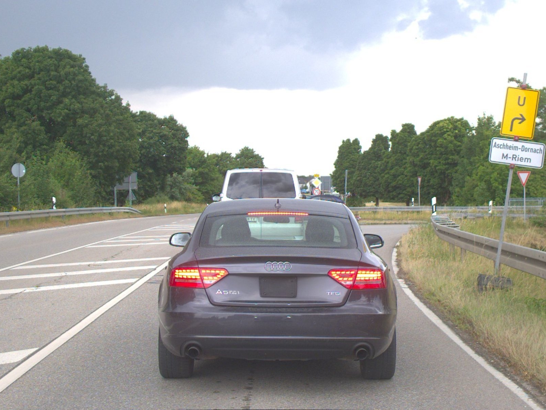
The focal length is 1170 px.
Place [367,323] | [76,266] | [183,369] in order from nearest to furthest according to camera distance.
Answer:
1. [367,323]
2. [183,369]
3. [76,266]

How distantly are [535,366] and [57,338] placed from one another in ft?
15.8

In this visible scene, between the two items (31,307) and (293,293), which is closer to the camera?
(293,293)

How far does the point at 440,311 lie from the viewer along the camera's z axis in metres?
14.5

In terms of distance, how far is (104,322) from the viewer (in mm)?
13070

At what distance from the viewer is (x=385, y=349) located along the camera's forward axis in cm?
806

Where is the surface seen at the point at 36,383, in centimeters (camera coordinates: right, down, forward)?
(-184, 138, 909)

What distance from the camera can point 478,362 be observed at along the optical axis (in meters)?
10.2

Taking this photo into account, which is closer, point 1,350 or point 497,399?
point 497,399

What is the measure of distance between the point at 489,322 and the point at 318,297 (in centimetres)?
426

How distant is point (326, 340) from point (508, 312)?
15.8ft

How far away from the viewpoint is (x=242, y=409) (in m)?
7.97

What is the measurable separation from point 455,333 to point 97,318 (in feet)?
13.3

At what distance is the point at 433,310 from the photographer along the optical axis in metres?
14.5

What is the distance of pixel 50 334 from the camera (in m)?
11.9

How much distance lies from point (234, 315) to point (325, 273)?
0.69 meters

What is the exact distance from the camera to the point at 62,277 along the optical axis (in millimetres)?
19611

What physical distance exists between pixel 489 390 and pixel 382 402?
95 cm

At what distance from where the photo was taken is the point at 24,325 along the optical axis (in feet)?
41.6

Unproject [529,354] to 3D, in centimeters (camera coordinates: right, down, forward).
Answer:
(214, 123, 978)

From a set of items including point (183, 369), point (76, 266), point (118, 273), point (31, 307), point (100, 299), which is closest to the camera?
point (183, 369)

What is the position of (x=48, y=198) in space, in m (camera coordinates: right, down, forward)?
(-11.28, -0.31, 58.59)

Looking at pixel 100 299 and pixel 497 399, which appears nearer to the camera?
pixel 497 399
